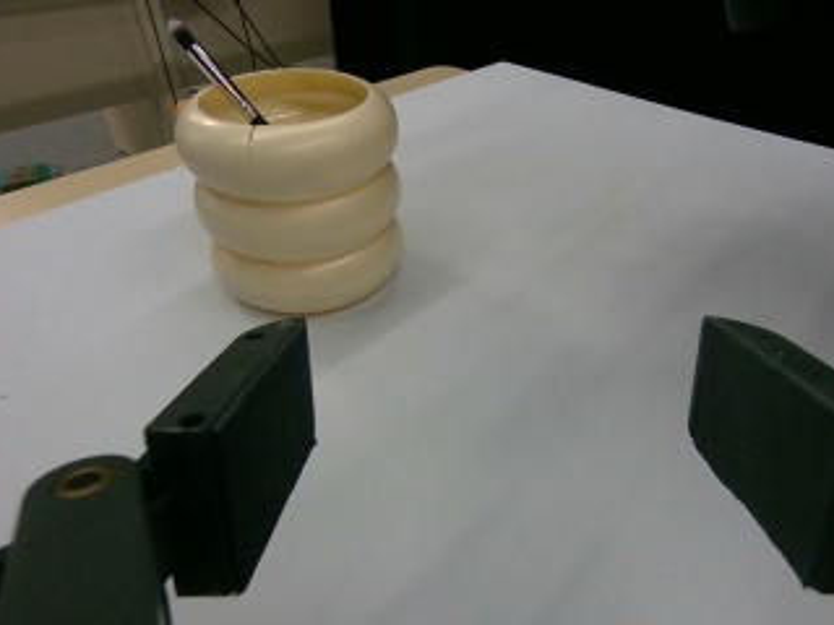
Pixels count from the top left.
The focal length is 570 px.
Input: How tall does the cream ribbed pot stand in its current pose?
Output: 9.9cm
